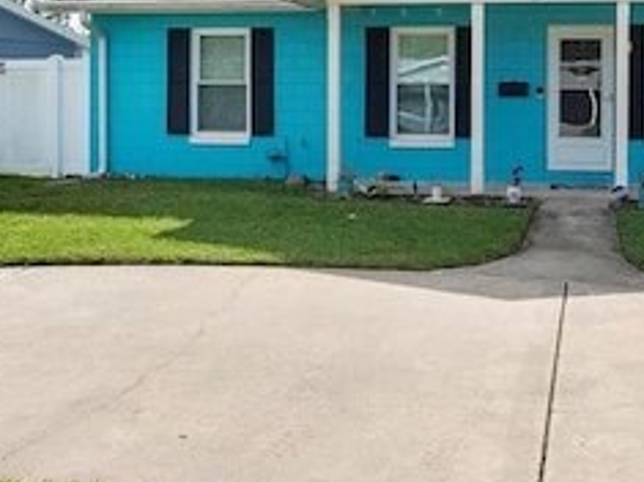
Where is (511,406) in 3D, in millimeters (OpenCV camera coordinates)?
(904, 773, 4082)

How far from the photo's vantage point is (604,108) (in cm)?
1111

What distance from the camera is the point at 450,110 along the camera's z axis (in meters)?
11.6

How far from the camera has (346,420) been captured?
4.04 m

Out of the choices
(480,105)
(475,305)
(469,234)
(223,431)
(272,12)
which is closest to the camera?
(223,431)

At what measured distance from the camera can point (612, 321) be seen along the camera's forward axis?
17.5 ft

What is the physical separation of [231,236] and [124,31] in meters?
6.13

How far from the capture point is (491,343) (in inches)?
198

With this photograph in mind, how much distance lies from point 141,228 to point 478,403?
5334 millimetres

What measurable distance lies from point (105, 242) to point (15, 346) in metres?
2.78

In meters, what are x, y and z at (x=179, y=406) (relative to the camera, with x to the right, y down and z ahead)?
(-0.62, 0.75, 4.34)

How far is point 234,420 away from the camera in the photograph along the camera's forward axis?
4137 mm

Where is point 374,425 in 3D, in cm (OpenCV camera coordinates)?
(26, 80, 397)

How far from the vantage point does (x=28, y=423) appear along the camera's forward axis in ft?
14.0

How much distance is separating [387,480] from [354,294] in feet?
9.37

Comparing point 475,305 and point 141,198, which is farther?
point 141,198

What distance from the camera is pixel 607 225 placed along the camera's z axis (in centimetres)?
854

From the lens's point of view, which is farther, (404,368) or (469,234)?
(469,234)

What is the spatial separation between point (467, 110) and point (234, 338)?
7062mm

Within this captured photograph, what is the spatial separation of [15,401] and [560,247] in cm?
476

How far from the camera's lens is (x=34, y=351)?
209 inches

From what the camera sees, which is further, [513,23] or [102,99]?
[102,99]

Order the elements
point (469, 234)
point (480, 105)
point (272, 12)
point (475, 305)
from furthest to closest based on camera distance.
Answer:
point (272, 12), point (480, 105), point (469, 234), point (475, 305)
